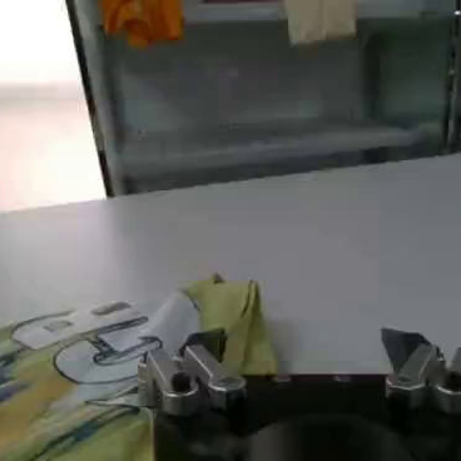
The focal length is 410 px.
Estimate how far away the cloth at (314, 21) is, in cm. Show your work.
True size: about 18.6 cm
Endpoints: (288, 21), (355, 21)
Size in pixels = 355 - 288 = 67 px
Depth = focal length * true size / size in pixels = 410 * 18.6 / 67 = 113.8 cm
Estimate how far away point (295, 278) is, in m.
0.344
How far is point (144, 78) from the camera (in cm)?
135.1
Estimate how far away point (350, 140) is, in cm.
121.8
